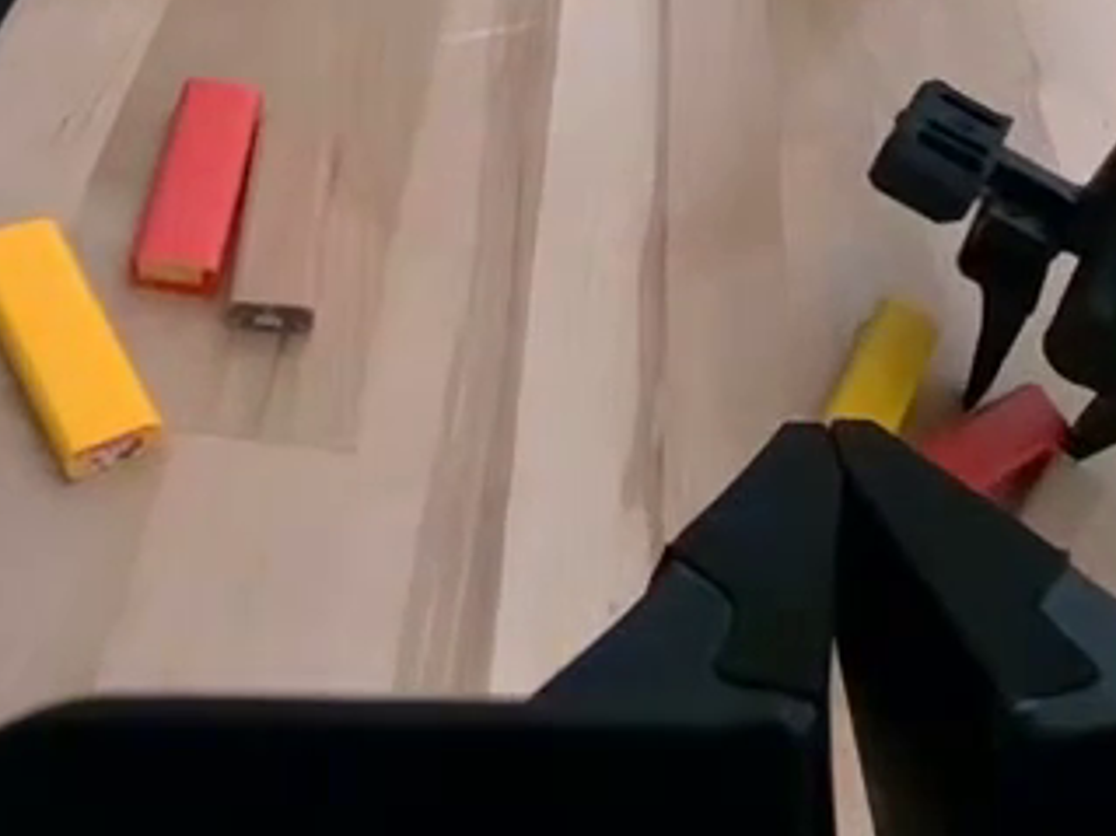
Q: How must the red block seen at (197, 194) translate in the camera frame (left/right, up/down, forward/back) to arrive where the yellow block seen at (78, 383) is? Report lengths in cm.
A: 0.9 centimetres left; 5.2 centimetres down; 4.7 centimetres back
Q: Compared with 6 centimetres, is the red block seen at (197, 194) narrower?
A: yes
